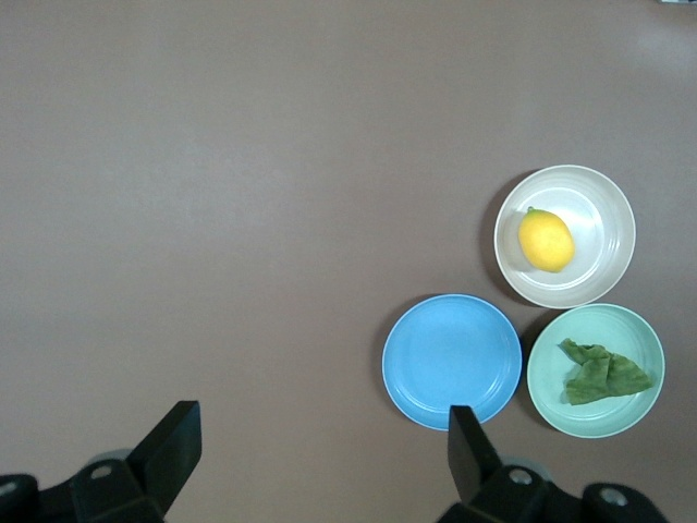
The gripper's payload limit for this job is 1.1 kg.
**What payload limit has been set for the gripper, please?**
1.1 kg

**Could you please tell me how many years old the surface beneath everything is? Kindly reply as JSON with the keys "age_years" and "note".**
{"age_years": null, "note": "The surface's age can't be told from a photo."}

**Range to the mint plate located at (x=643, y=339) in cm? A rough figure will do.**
59cm

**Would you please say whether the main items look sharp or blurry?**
They look fairly sharp.

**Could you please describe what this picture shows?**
A yellow lemon on a white plate, a green leaf on a mint plate and an empty blue plate sit on a plain greyish-brown surface, with dark gripper fingers at the bottom edge.

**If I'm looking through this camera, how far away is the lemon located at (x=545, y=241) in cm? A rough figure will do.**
55cm

